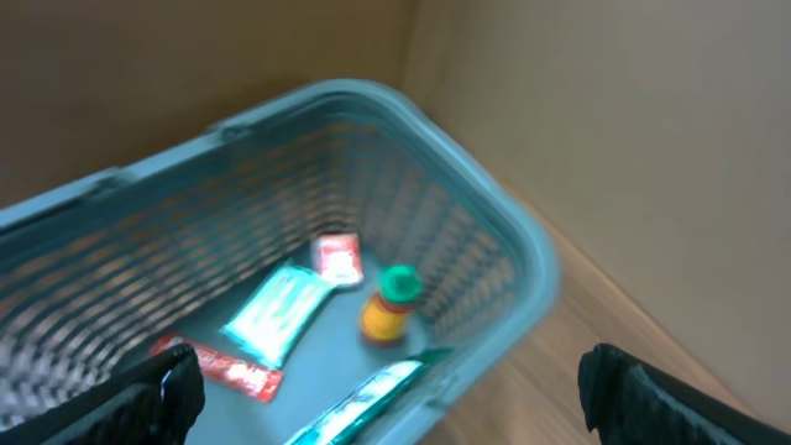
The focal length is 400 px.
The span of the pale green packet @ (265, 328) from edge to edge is 0.080 meters.
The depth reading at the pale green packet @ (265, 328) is 0.489 meters.
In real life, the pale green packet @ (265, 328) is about 0.123 meters long.
